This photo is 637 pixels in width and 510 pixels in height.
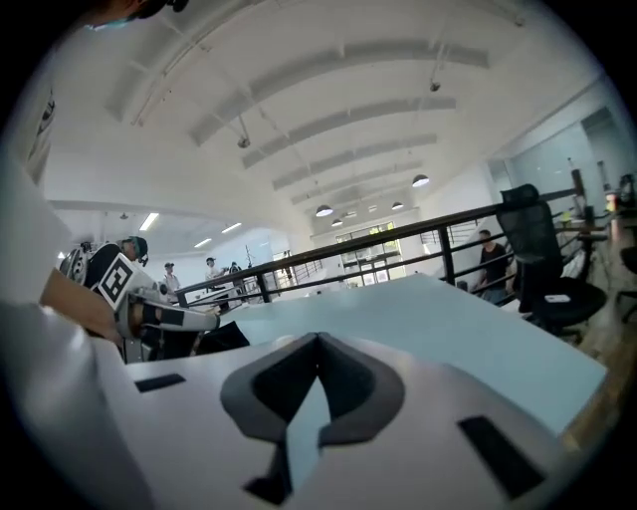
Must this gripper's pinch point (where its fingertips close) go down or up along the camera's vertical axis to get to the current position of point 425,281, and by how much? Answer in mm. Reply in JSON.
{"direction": "down", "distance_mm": 62}

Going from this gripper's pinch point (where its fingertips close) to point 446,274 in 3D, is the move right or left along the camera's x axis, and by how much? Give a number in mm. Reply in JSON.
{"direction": "right", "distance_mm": 882}

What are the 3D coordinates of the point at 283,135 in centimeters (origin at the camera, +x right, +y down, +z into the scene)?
(-83.7, -270.8, 278.1)

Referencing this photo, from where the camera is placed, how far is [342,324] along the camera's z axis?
1.599 feet

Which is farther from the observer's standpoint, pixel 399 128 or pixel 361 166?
pixel 361 166

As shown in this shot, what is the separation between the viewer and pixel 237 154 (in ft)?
9.44

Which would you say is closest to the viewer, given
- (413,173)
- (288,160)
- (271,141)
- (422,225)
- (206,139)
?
(422,225)

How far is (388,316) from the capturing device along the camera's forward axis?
44.2cm

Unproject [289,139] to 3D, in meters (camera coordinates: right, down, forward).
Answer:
(-0.726, -2.703, 2.923)

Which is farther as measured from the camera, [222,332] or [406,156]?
[406,156]

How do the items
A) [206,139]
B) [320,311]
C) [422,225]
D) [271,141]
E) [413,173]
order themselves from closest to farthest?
[320,311]
[422,225]
[206,139]
[271,141]
[413,173]

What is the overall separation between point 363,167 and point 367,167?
16.2 cm

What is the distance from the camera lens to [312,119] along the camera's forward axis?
2535 mm

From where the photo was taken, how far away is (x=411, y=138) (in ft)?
11.48

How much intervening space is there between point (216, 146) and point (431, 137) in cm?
591.7

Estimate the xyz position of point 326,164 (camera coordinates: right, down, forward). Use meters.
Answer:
(0.200, -2.868, 4.254)

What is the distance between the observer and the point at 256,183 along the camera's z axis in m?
4.11

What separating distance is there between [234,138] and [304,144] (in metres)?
1.68

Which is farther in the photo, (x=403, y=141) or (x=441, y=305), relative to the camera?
(x=403, y=141)

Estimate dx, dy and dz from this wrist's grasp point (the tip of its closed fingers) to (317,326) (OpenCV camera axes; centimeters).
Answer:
(-0.6, 20.2, 41.5)

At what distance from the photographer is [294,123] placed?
2537 millimetres

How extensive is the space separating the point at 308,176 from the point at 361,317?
4913 millimetres

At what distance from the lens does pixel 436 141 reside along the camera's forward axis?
3.36m

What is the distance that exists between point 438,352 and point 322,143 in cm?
450.0

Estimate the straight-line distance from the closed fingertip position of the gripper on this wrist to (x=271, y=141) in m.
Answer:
4.01

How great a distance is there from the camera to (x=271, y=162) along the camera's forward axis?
363.7 cm

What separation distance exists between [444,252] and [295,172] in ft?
15.79
